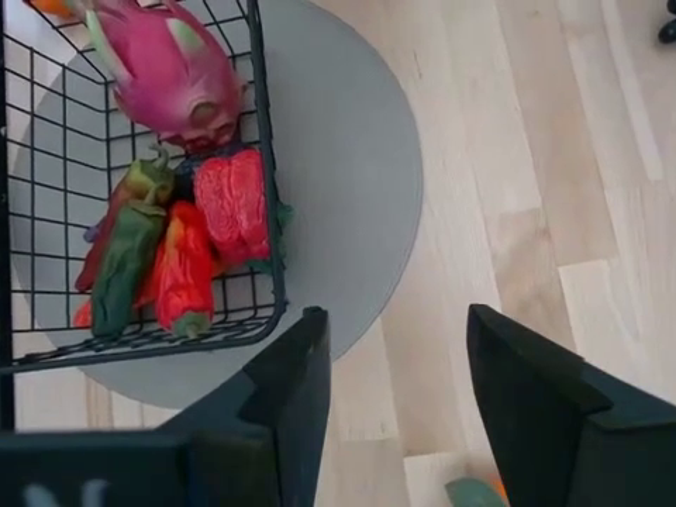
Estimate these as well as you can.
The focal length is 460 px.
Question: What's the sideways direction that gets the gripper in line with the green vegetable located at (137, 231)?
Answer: left

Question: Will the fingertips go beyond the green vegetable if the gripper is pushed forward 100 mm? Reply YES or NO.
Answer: NO

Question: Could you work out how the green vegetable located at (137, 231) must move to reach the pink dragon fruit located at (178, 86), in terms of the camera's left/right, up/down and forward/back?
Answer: 27 mm to the right, then 103 mm up, then 4 mm forward

